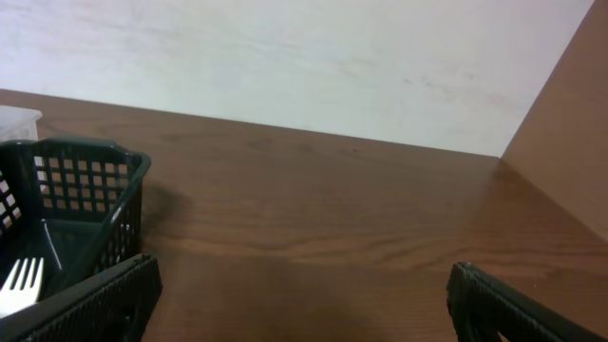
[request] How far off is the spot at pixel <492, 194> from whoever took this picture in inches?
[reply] 21.1 in.
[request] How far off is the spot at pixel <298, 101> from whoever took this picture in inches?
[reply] 23.2 in.
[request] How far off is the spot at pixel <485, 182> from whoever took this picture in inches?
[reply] 22.4 in.
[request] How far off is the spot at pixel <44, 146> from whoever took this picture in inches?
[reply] 10.9 in.
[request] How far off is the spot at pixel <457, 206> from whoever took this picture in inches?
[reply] 18.9 in.
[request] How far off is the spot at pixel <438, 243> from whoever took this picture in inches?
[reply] 15.5 in.
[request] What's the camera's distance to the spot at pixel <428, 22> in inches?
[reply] 20.8 in.
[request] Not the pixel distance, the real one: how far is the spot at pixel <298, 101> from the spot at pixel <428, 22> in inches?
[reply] 10.4 in.
